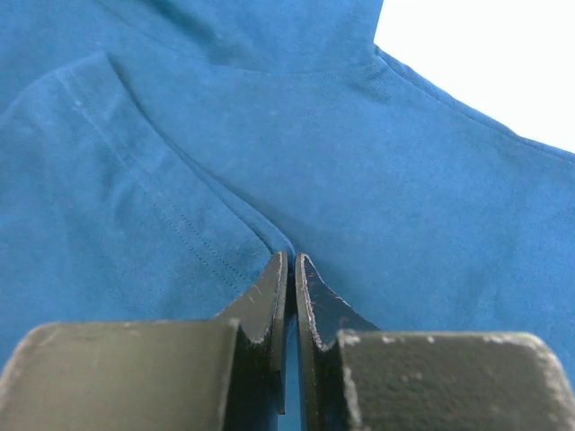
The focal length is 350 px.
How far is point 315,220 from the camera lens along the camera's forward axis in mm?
173

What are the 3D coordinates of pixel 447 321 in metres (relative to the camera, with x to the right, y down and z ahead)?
(0.074, 0.048, 0.169)

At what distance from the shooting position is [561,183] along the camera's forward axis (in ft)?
0.556

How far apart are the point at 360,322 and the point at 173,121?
0.144m

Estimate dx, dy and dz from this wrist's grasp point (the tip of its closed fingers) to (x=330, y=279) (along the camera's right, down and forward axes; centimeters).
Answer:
(1.9, 1.1, 2.2)

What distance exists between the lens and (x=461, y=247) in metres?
0.169

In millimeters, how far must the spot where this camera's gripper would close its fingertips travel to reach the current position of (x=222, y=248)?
40

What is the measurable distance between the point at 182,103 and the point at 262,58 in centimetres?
4.6

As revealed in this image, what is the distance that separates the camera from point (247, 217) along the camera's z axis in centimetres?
17.4

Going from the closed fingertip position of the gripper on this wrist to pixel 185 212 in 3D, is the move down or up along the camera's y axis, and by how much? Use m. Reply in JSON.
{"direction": "up", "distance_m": 0.022}

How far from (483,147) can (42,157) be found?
0.719 ft

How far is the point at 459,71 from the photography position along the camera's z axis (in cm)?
17.6

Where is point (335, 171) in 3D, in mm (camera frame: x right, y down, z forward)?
(20, -24, 173)

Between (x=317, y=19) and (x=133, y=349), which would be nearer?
(x=133, y=349)

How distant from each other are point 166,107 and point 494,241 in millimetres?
175

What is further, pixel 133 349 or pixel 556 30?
pixel 556 30

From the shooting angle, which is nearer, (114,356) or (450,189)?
(114,356)

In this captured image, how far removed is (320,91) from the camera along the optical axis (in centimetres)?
17.4

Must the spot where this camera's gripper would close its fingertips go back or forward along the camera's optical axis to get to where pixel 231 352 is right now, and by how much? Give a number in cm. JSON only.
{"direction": "back", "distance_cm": 11.2}

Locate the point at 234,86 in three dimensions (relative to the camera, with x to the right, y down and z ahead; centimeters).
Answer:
(-3.0, -6.7, 17.6)

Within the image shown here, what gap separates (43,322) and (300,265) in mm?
140

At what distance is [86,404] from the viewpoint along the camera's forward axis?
0.096 ft

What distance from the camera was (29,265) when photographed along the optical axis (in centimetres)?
17.6

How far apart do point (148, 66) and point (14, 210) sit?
0.327ft

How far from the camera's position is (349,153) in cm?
17.3
